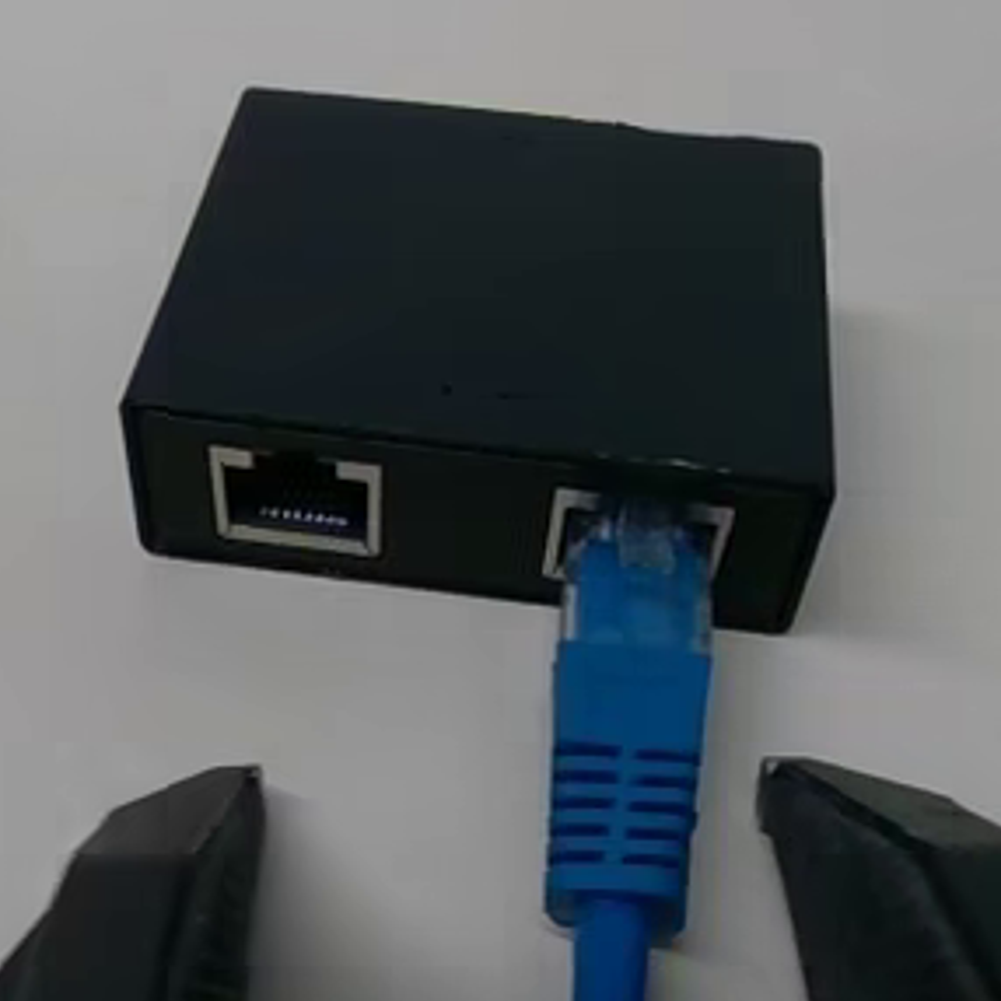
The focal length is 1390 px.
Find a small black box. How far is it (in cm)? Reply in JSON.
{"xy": [449, 327], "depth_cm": 11.4}
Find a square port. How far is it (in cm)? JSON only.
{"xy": [302, 502], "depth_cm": 11.5}
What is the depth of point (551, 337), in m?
0.114
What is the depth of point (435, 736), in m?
0.112
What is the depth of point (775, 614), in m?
0.116
